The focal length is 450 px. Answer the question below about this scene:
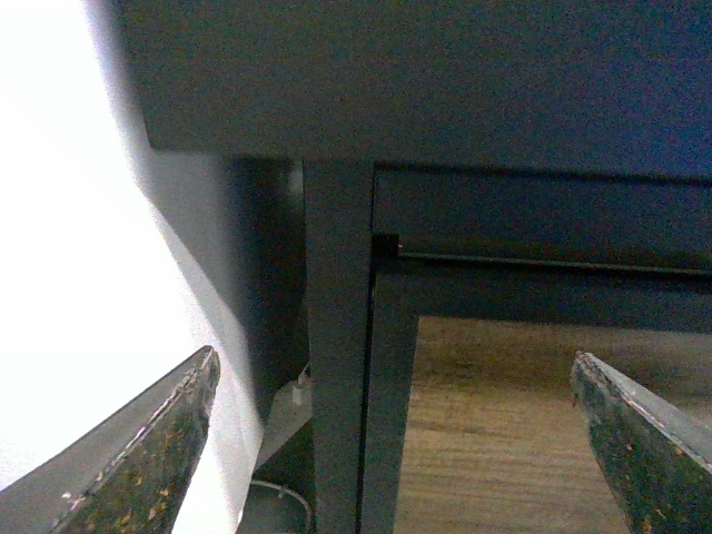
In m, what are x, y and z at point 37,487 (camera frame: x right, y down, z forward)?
(-0.044, 0.030, 0.061)

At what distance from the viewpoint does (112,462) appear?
0.065m

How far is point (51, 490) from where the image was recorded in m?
0.061

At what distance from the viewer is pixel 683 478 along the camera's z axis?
0.070m

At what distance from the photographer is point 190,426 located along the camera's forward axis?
86mm

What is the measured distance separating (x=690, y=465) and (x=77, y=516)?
0.090 meters

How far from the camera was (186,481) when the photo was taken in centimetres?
8.7

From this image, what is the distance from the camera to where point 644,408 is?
7.9 centimetres

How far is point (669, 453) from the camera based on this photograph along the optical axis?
0.073 metres

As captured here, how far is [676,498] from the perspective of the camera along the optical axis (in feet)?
0.235

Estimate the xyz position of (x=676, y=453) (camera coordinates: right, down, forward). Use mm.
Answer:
(52, 29, 71)

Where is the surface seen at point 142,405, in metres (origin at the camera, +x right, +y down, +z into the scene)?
(-0.037, 0.023, 0.077)

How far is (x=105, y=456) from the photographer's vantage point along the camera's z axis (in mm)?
66
